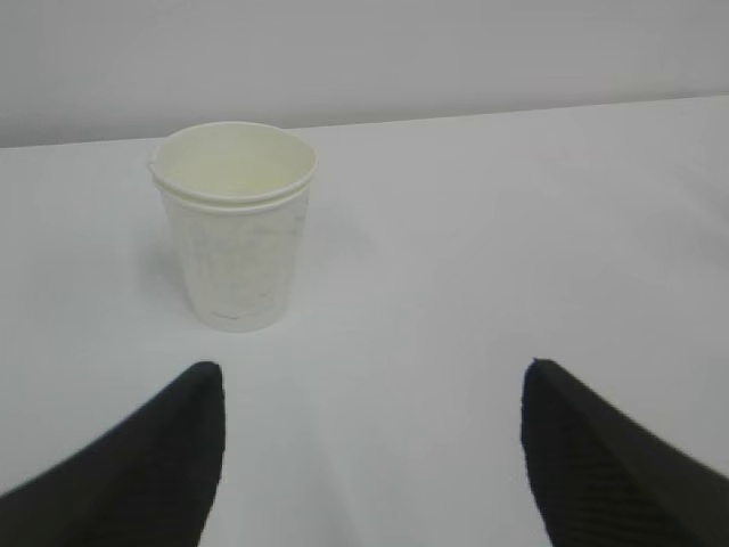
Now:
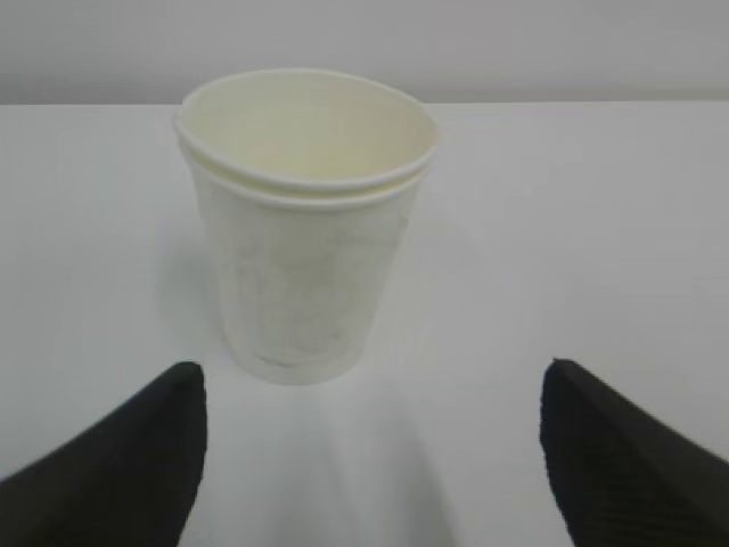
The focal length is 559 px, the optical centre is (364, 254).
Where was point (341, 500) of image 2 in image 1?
[273, 395]
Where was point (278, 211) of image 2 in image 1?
[218, 217]
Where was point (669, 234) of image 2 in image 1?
[515, 213]
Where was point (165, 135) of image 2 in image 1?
[130, 162]
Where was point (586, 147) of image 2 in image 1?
[464, 150]
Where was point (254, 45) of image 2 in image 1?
[195, 84]
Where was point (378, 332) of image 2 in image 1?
[298, 295]
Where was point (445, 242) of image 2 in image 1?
[349, 230]
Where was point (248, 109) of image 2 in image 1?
[195, 151]
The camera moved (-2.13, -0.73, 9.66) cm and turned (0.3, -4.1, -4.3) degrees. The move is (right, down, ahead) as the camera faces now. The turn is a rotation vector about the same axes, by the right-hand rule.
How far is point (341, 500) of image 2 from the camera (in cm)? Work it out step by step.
In image 1: (273, 395)
Lens distortion: small
With the camera's turn undone = (273, 395) rotated by (-0.3, 4.1, 4.3) degrees = (303, 391)
Disparity in y = 391 - 500 = -109 px
Pixels from centre = 391 - 254 = 137 px
Depth = (focal length * move down - pixels from centre * move ahead) / disparity = (559 * (-0.73) - 137 * 9.66) / (-109) = (-408.07 - 1323.42) / (-109) = -1731.49 / (-109) = 15.9 cm
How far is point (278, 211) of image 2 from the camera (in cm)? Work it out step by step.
In image 1: (218, 217)
Lens distortion: small
With the camera's turn undone = (218, 217) rotated by (-0.3, 4.1, 4.3) degrees = (263, 211)
Disparity in x = 263 - 278 = -15 px
Pixels from centre = 263 - 364 = -101 px
Depth = (focal length * move right - pixels from centre * move ahead) / disparity = (559 * (-2.13) - (-101) * 9.66) / (-15) = (-1190.67 - (-975.66)) / (-15) = -215.01 / (-15) = 14.3 cm
